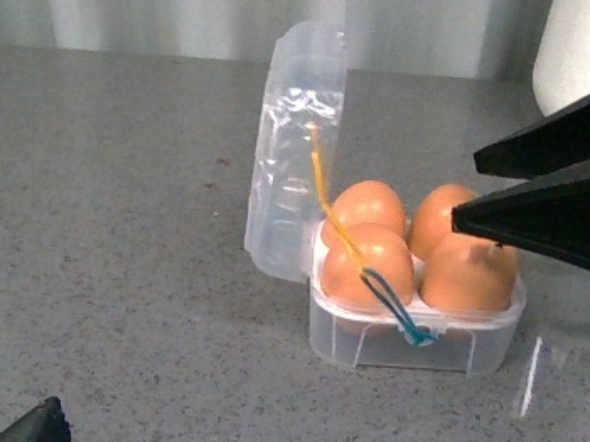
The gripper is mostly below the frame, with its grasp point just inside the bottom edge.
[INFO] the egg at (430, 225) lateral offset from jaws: Right by 0.065m.
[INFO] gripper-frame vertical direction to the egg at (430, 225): Down.
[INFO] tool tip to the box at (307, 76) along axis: 0.180m.
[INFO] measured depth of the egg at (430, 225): 0.334m.
